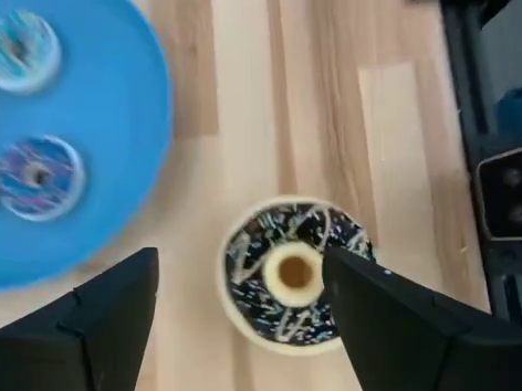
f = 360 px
If a pan meant to centre the blue-iced donut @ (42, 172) went the right way but far too far, which edge of the view would the blue-iced donut drift toward, right or left?
Right
If a printed copy of the photo were rotated by 180 degrees once, where would the blue plate @ (103, 108) be, right or left?
Right
